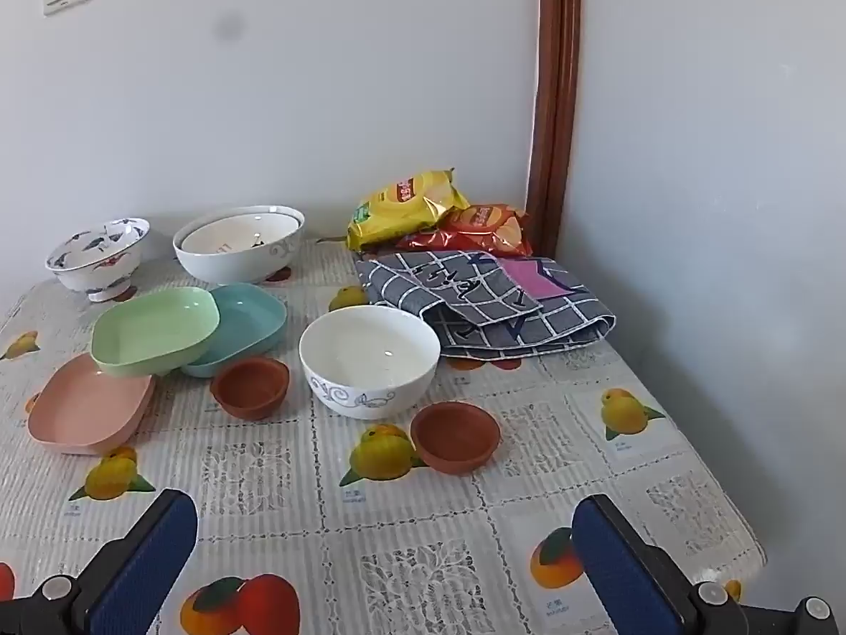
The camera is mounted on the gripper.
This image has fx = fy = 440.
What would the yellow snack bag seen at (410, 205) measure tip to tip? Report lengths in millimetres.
168 mm

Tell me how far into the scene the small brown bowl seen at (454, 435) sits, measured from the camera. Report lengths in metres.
0.363 m

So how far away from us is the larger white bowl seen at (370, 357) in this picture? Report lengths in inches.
16.9 in

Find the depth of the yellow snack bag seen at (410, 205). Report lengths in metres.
0.600 m

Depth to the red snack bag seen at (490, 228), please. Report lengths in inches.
23.5 in

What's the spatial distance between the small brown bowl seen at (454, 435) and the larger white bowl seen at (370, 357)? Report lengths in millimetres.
118 mm

